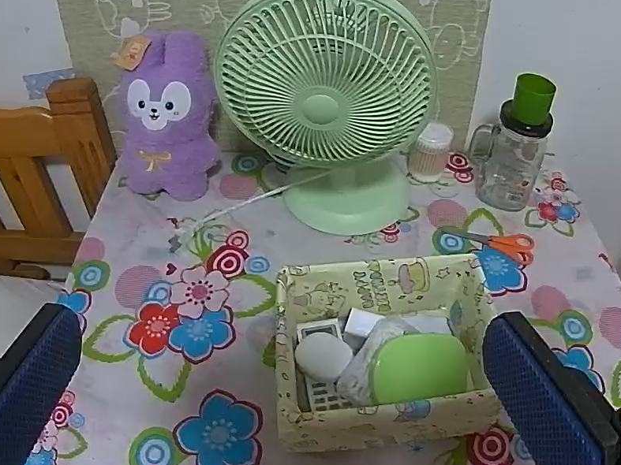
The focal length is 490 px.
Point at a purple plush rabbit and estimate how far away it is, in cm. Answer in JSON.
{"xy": [170, 93], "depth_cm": 61.0}
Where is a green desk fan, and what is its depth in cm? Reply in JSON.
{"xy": [323, 68], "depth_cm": 41.7}
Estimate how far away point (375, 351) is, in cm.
39.9
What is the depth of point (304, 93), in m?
0.437
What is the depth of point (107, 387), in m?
0.447
